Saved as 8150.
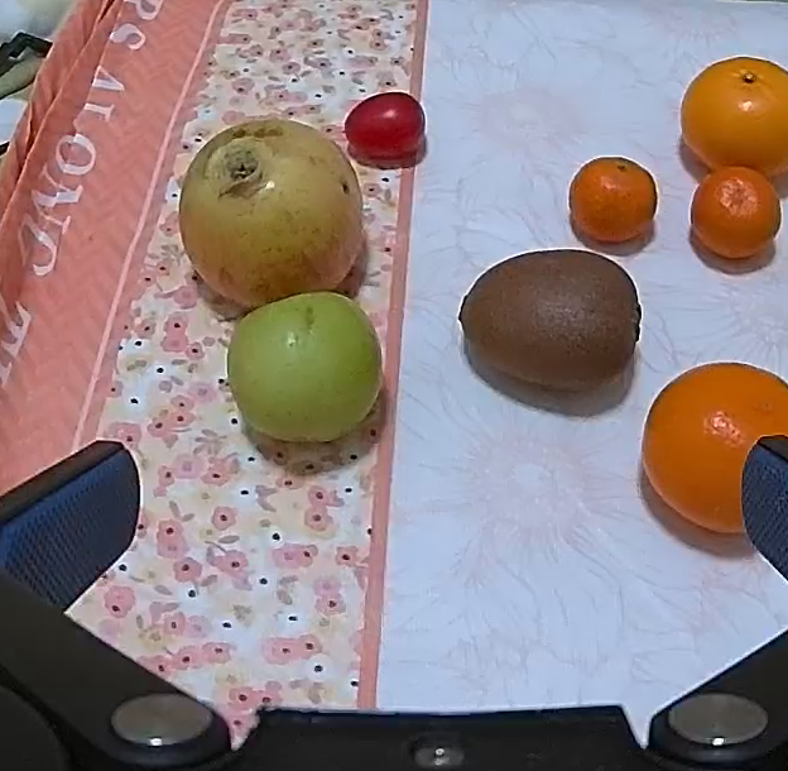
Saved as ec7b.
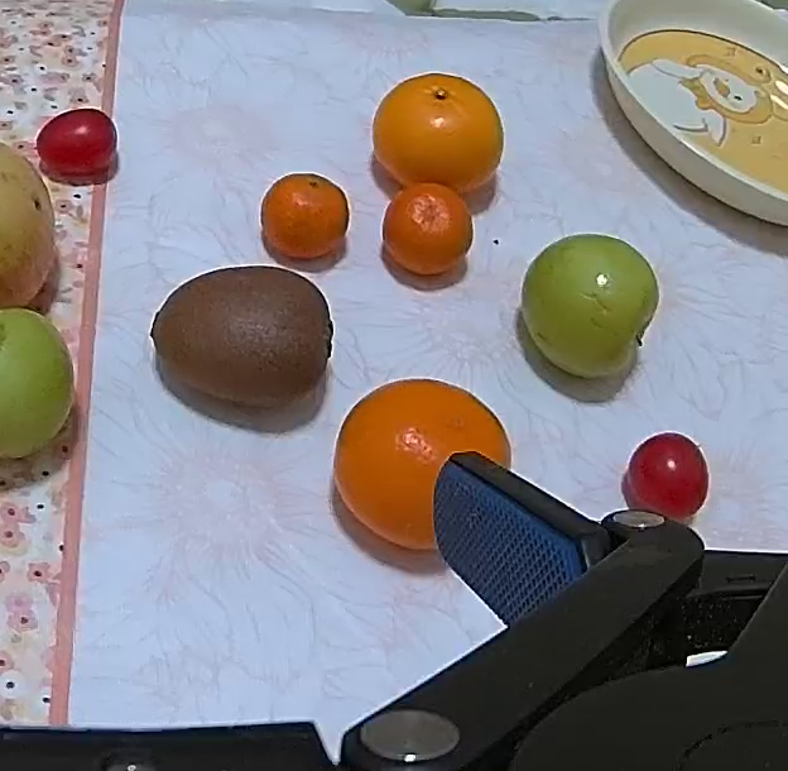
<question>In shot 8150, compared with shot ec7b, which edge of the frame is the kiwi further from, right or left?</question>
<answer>left</answer>
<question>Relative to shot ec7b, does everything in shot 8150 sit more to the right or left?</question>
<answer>right</answer>
